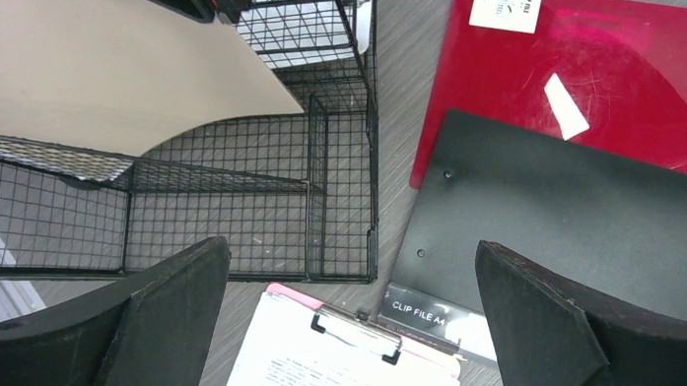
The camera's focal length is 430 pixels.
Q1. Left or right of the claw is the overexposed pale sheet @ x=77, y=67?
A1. left

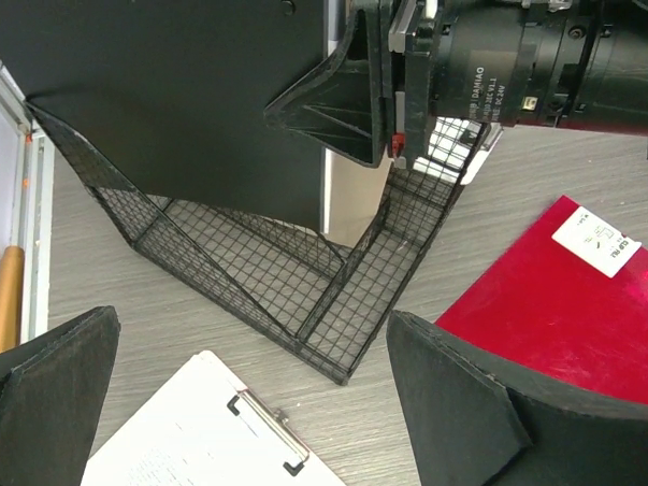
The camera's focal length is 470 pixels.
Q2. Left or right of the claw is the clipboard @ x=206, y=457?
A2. left

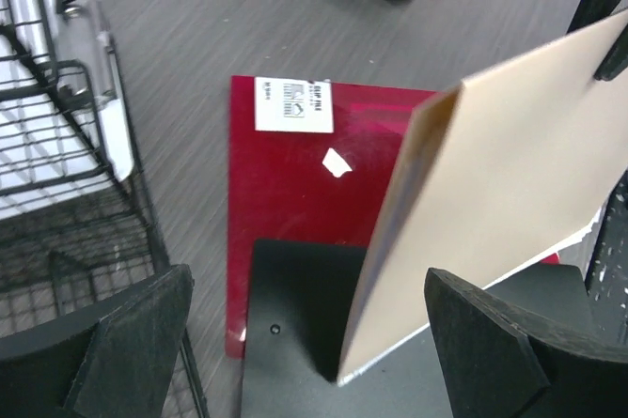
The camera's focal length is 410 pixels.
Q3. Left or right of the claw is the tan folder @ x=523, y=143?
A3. right

